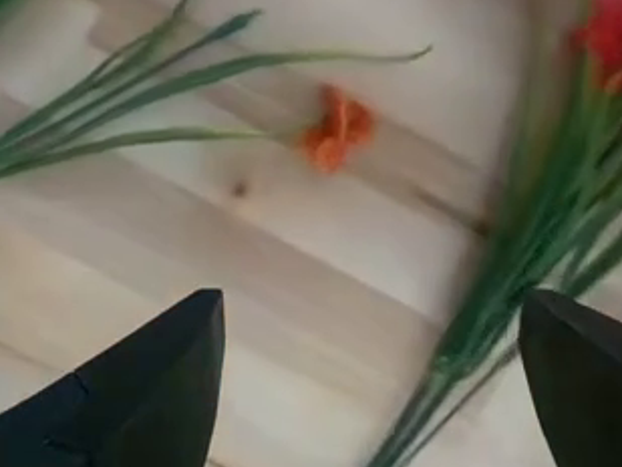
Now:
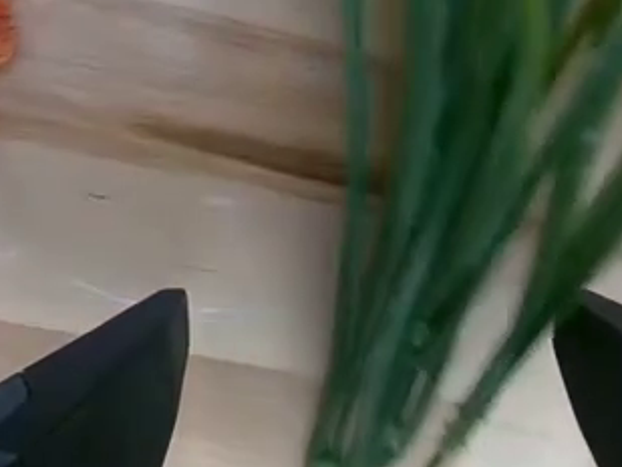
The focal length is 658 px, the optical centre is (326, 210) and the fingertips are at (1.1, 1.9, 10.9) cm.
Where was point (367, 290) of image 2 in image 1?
[476, 285]
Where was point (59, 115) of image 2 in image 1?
[376, 172]
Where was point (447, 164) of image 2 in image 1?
[535, 238]
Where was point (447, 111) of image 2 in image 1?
[544, 214]
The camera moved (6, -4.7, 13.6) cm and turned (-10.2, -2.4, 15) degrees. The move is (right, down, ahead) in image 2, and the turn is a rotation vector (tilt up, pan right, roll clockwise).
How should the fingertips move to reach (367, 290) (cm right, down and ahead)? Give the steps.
Match in image 1: (476, 285)
Lens distortion: small
Corrected for the turn = (476, 285) rotated by (10.2, 2.4, -15) degrees = (504, 123)
Shift in y = 123 - 290 = -167 px
Pixels from centre = 123 - 210 = -87 px
Depth = (focal length * move down - pixels from centre * move ahead) / shift = (658 * (-4.7) - (-87) * 13.6) / (-167) = (-3092.6 - (-1183.2)) / (-167) = -1909.4 / (-167) = 11.4 cm
Right of the camera = (x - centre x) * depth / focal length = (367 - 326) * 11.4 / 658 = 0.7 cm
Down from the camera = (y - centre y) * depth / focal length = (290 - 210) * 11.4 / 658 = 1.4 cm
Offset = (right, down, depth) - fingertips = (0.7, 1.4, 11.4) - (1.1, 1.9, 10.9) = (-0.4, -0.5, 0.5) cm
Between the fingers? maybe
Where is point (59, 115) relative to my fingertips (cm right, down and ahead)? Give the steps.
Match in image 1: (376, 172)
Lens distortion: small
Corrected for the turn = (376, 172) rotated by (10.2, 2.4, -15) degrees = (378, 37)
Shift in x = 378 - 59 = 319 px
Pixels from centre = 378 - 326 = 52 px
Depth = (focal length * move right - pixels from centre * move ahead) / shift = (658 * 6 - 52 * 13.6) / 319 = (3948 - 707.2) / 319 = 3240.8 / 319 = 10.2 cm
Right of the camera = (x - centre x) * depth / focal length = (59 - 326) * 10.2 / 658 = -4.1 cm
Down from the camera = (y - centre y) * depth / focal length = (115 - 210) * 10.2 / 658 = -1.5 cm
Offset = (right, down, depth) - fingertips = (-4.1, -1.5, 10.2) - (1.1, 1.9, 10.9) = (-5.2, -3.4, -0.7) cm
Between the fingers? no
